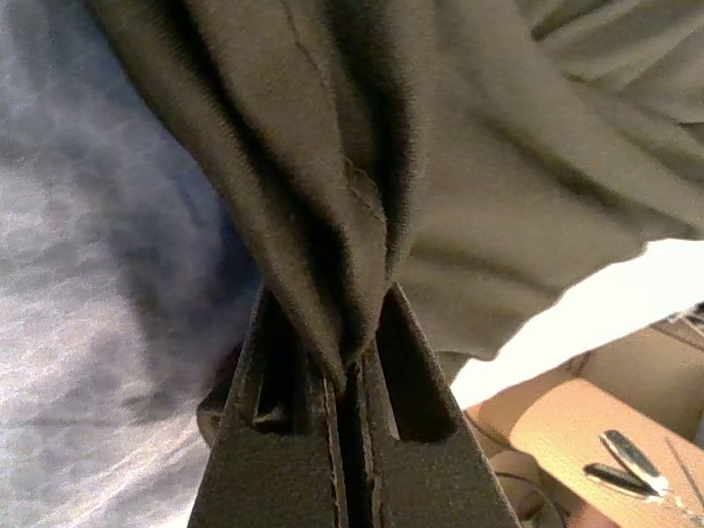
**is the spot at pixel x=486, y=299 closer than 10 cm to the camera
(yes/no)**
No

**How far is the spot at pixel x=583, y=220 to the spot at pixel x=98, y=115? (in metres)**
Just about 0.153 m.

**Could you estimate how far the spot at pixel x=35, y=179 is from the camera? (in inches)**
The spot at pixel x=35, y=179 sits about 3.9 in away.

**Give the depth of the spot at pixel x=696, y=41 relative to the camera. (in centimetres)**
I'd say 20.3 cm.

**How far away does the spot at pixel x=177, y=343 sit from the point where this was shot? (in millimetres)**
131 mm or so.

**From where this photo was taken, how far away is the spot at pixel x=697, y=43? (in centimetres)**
Looks like 20.4 cm.

